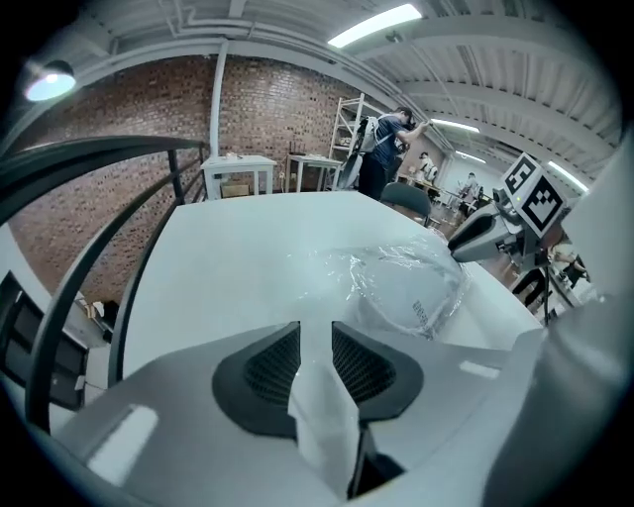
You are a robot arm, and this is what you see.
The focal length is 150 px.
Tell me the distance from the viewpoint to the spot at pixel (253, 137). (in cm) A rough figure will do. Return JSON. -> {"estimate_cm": 189}
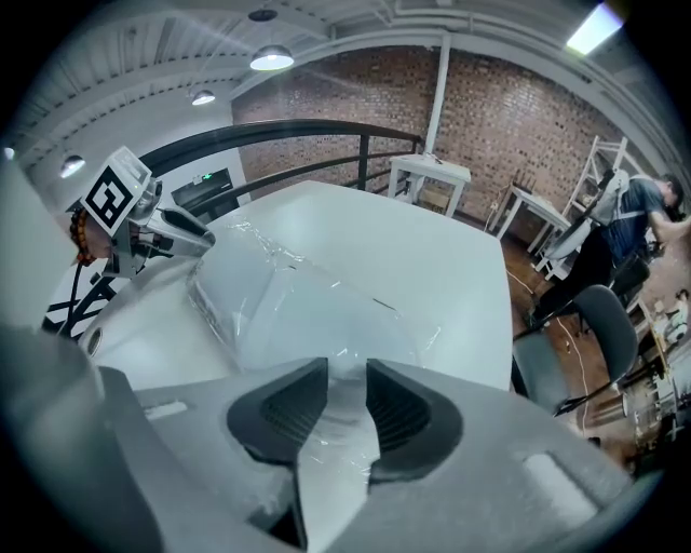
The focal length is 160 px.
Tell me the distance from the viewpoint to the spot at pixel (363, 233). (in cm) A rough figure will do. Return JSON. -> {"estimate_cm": 28}
